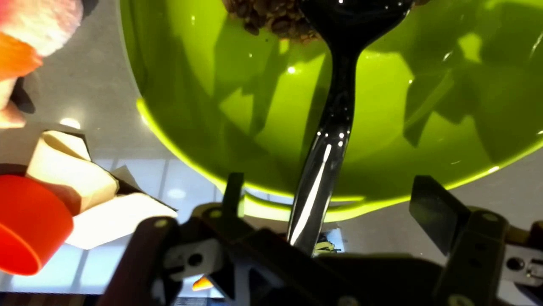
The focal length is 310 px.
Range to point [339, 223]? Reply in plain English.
In camera coordinates, point [339, 223] has a depth of 16.0 inches.

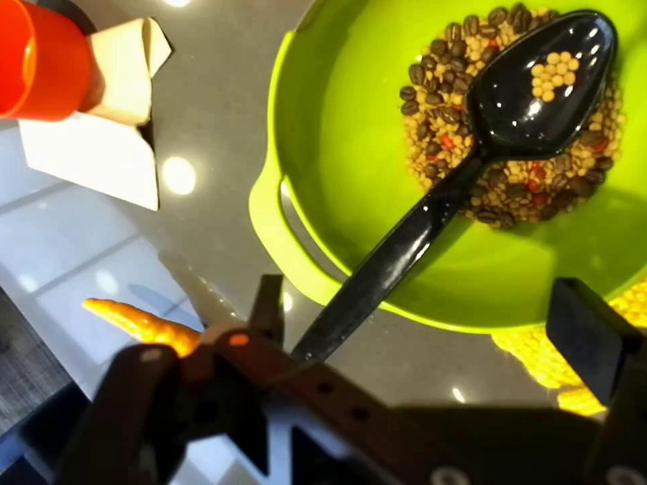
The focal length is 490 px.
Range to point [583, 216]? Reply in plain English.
In camera coordinates, point [583, 216] has a depth of 10.3 inches.

